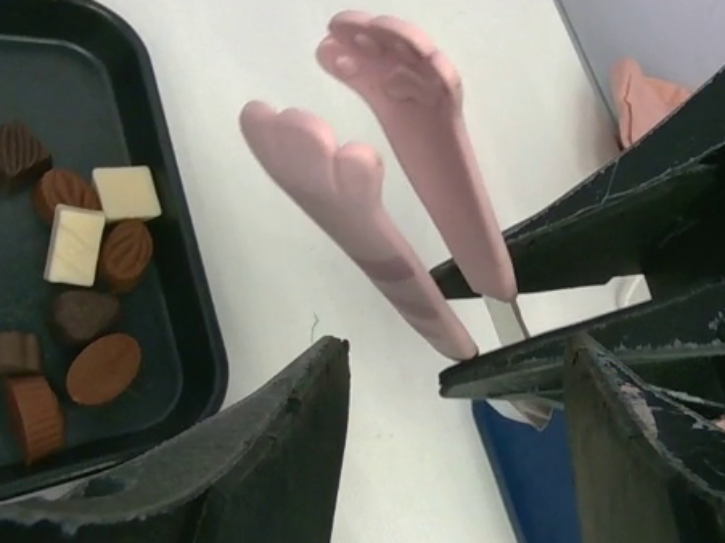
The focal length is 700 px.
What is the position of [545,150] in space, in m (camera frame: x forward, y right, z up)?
(0.571, 0.156, 0.103)

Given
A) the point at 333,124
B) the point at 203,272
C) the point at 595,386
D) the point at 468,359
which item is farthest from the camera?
the point at 333,124

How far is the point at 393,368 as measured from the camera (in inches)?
16.64

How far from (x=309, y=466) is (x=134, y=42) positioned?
0.34 metres

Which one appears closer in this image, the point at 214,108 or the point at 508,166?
the point at 214,108

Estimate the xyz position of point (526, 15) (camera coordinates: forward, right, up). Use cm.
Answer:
(62.5, 15.3, 23.8)

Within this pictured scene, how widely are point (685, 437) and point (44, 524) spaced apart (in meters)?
0.07

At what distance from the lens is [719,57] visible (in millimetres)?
618

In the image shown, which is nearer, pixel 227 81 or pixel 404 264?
pixel 404 264

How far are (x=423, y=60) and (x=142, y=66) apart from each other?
30.3 centimetres

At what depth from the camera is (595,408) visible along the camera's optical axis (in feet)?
0.35

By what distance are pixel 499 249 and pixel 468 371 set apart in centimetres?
3.8

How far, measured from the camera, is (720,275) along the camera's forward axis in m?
0.19

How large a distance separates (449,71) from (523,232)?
3.00 inches

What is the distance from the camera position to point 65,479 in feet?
0.99

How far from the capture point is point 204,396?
34.6cm

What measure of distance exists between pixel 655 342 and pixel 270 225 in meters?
0.29

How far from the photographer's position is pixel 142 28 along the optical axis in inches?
16.54

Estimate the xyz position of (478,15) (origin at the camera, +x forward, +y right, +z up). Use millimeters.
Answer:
(588, 101, 222)

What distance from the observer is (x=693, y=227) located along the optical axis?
19.2 centimetres

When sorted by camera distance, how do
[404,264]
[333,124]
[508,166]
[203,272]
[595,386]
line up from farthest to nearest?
[508,166] > [333,124] > [203,272] > [404,264] > [595,386]

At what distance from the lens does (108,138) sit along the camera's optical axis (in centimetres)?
38.7

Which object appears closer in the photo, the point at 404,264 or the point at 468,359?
the point at 404,264
